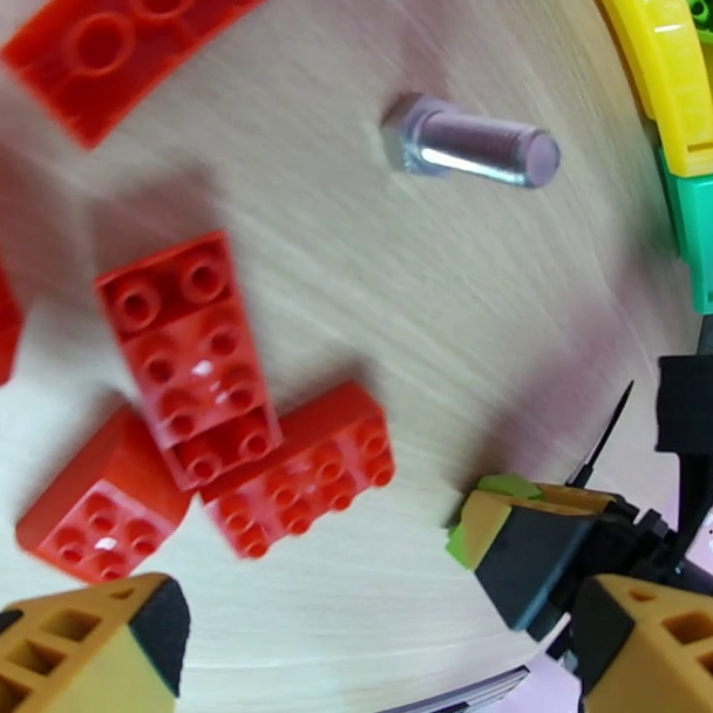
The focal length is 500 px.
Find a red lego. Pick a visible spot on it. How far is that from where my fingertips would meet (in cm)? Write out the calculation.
Where the fingertips would meet: at (389, 608), depth ≈ 9.0 cm
Red lego: at (335, 454), depth ≈ 14.9 cm
Ahead = object depth - fingertip depth = 14.9 - 9.0 = 5.9 cm
Right of the fingertips ≈ -1.5 cm
Down from the fingertips ≈ -2.2 cm
Distance = √(ahead² + right² + down²) = √(5.9² + (-1.5)² + (-2.2)²) = 6.5 cm
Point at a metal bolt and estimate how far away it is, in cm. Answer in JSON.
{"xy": [433, 140], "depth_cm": 12.0}
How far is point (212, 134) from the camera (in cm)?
10.5
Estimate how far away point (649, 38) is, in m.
0.121
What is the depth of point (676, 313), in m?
0.306
